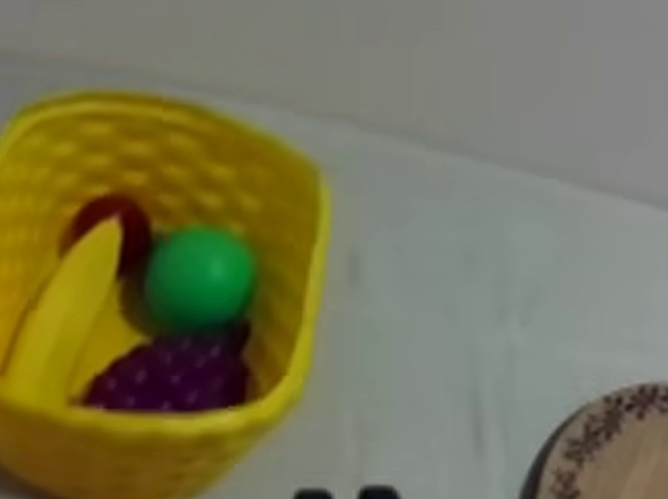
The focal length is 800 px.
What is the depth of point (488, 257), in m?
0.601
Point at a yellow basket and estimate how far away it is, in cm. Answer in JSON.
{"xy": [251, 440], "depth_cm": 34.9}
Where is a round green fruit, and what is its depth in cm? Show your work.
Pixel: (200, 280)
Opposite edges: (144, 279), (253, 279)
Apparent span = 253 - 144 = 109 px
True span ≈ 6.2 cm
Distance from the camera = focal length × true span / apparent span = 800 × 6.2 / 109 = 45.5 cm
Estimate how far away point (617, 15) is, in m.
0.587
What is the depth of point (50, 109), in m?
0.426
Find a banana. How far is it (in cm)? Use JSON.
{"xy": [66, 306], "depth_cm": 42.3}
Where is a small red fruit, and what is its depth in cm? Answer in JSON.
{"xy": [134, 237], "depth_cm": 47.5}
